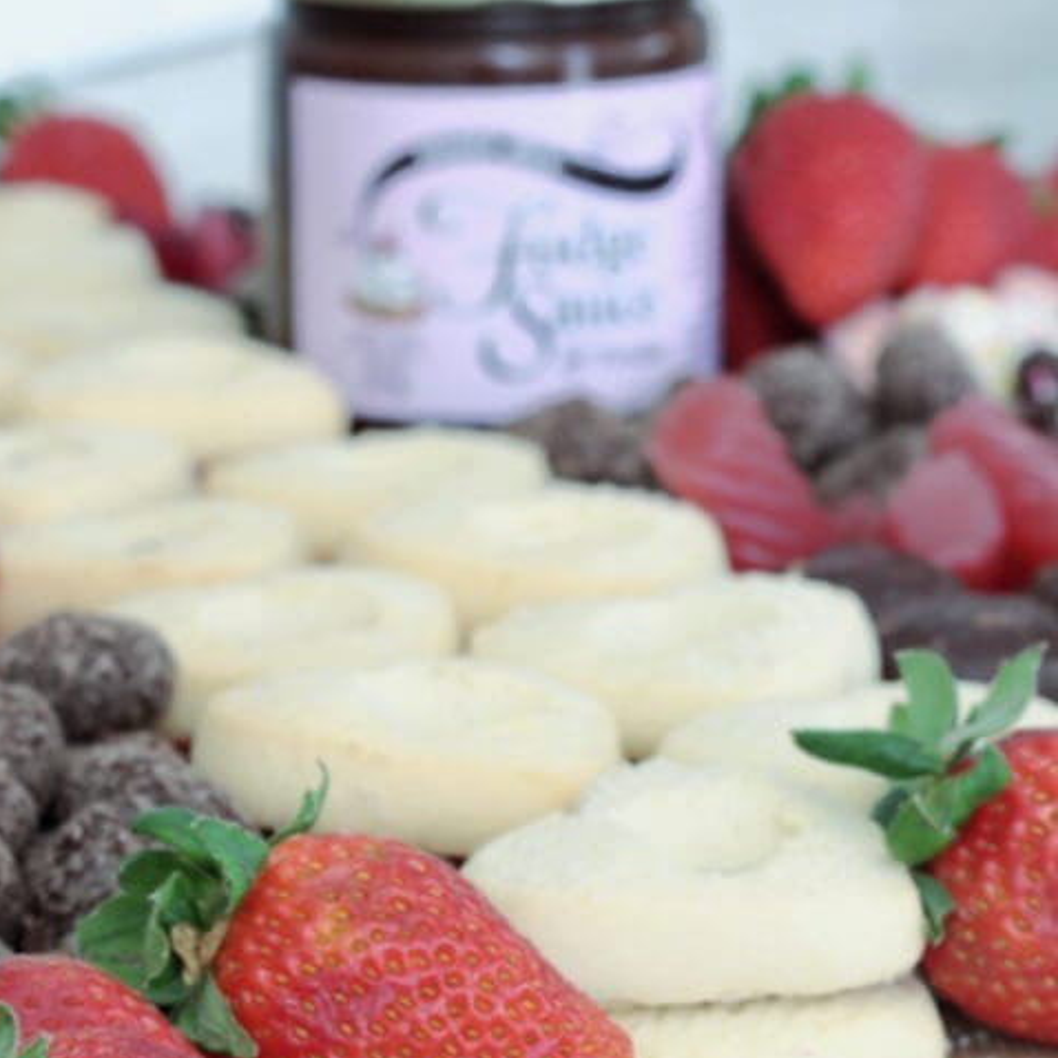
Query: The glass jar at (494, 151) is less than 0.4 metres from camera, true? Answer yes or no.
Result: No
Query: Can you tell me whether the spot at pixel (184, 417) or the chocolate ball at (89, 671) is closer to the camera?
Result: The chocolate ball at (89, 671)
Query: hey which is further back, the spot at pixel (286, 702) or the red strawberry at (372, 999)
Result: The spot at pixel (286, 702)
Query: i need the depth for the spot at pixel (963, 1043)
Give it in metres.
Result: 0.590 metres
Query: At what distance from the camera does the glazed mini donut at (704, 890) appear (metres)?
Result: 0.566 metres
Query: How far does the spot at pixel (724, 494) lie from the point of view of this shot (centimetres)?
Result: 73.8 centimetres
